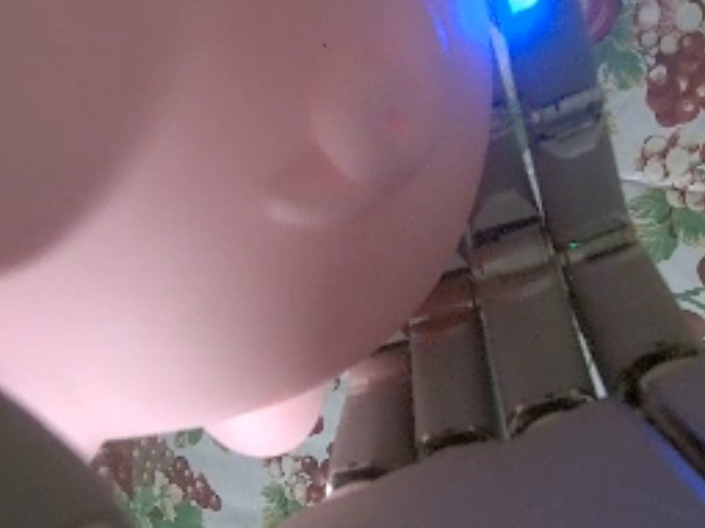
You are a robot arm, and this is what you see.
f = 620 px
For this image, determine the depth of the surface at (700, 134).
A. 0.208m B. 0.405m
B
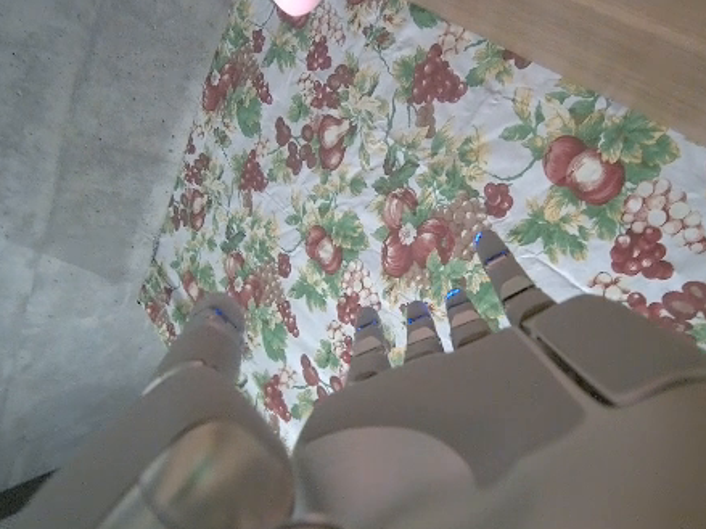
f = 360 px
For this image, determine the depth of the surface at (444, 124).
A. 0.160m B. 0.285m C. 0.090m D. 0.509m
D
